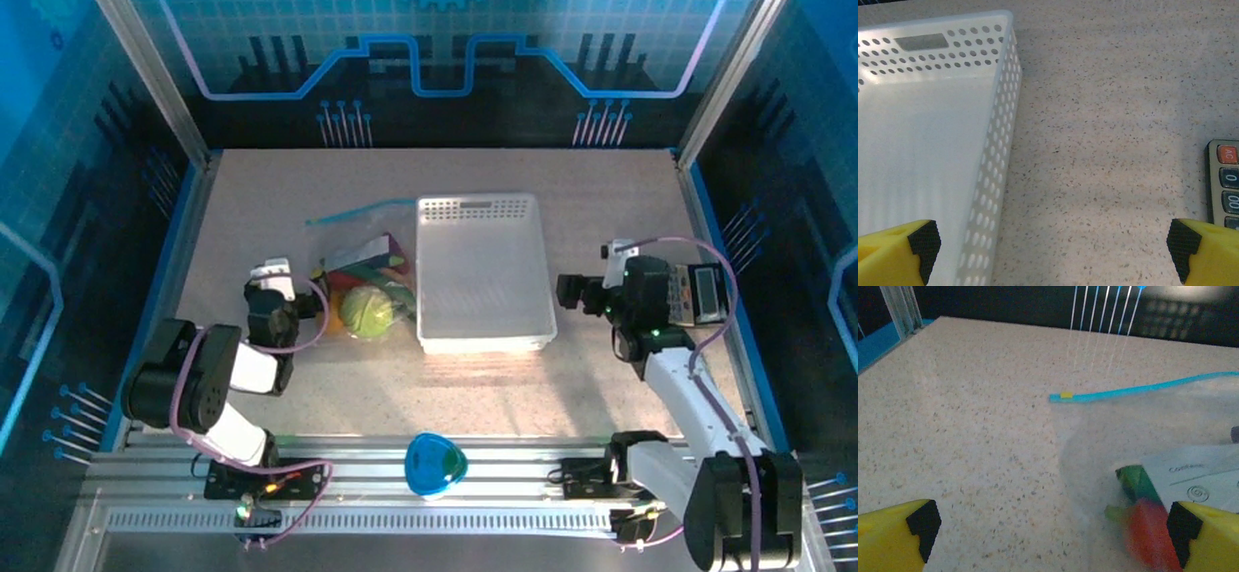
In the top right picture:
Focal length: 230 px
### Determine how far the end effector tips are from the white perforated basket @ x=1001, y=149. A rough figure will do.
about 0.14 metres

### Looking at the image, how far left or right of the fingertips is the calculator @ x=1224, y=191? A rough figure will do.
right 0.15 metres

